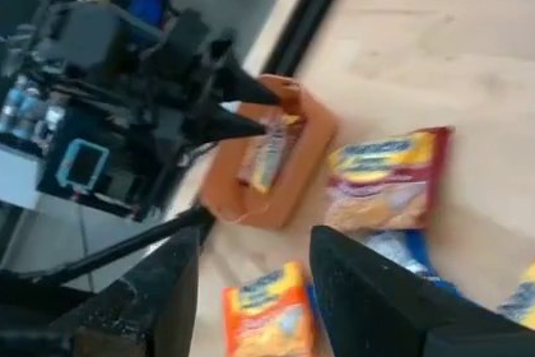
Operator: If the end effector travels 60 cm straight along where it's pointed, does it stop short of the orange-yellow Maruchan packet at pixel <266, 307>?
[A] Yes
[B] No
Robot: [B] No
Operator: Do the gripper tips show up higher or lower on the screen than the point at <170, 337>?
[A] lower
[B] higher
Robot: [B] higher
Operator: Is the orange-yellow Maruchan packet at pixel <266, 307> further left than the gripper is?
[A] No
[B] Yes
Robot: [A] No
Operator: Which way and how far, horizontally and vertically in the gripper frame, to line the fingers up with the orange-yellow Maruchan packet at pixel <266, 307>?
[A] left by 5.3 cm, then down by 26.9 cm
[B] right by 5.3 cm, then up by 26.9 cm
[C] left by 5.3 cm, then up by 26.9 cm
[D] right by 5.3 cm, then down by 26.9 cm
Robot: [D] right by 5.3 cm, then down by 26.9 cm
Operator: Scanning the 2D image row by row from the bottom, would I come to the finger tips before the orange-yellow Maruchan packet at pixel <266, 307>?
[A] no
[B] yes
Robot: [A] no
